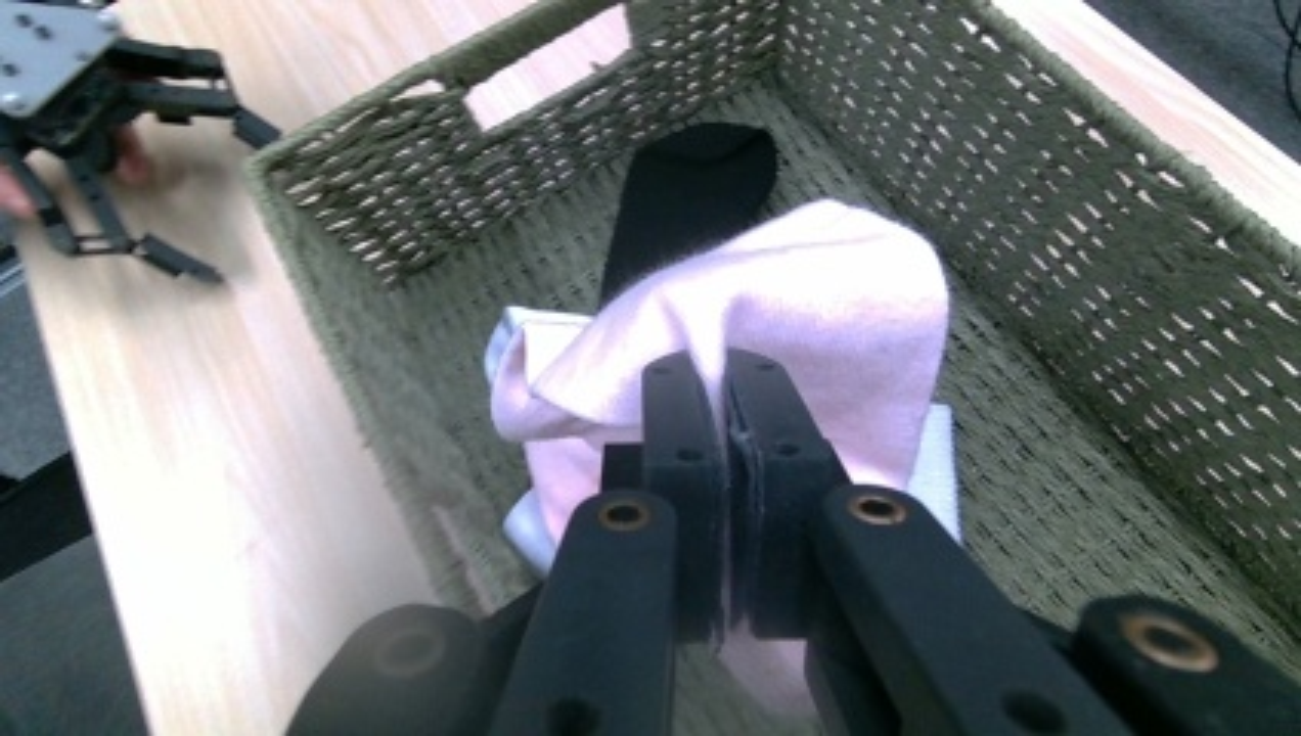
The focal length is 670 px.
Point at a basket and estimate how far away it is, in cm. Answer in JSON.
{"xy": [1121, 360], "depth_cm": 26.5}
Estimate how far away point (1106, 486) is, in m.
0.279
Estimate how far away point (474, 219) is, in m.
0.343
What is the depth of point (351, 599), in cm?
30.8
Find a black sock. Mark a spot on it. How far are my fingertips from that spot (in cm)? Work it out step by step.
Where the fingertips would meet: at (702, 406), depth ≈ 11.2 cm
Black sock: at (701, 176), depth ≈ 34.0 cm
Forward = object depth − fingertip depth = 34.0 − 11.2 = 22.8 cm
Right of the fingertips ≈ 1.8 cm
Down from the fingertips ≈ -10.4 cm
Total distance = √(forward² + right² + down²) = √(22.8² + 1.8² + (-10.4)²) = 25.1 cm
